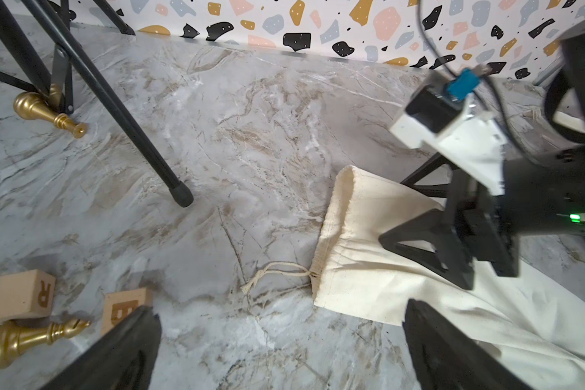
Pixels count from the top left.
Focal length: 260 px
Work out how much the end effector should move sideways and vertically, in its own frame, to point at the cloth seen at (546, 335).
Move the gripper 25.8 cm to the right and 15.8 cm down.
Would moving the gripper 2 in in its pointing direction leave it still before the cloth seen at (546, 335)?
Yes.
